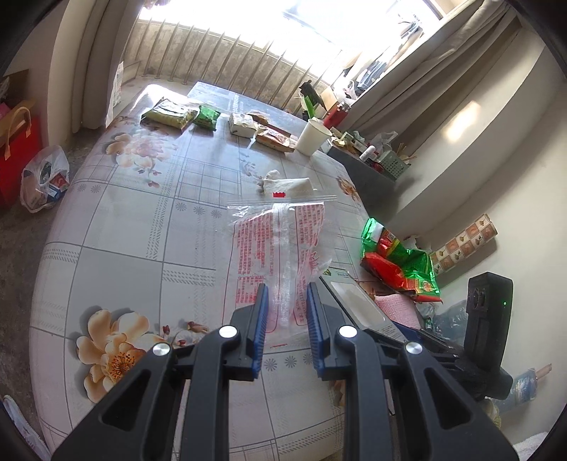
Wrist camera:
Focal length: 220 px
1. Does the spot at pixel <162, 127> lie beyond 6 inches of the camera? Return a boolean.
True
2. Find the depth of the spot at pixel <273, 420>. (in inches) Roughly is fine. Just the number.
6
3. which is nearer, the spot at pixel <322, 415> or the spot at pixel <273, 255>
spot at pixel <273, 255>
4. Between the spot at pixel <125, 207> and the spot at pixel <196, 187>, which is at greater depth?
spot at pixel <196, 187>
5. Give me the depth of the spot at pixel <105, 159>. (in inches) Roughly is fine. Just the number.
9
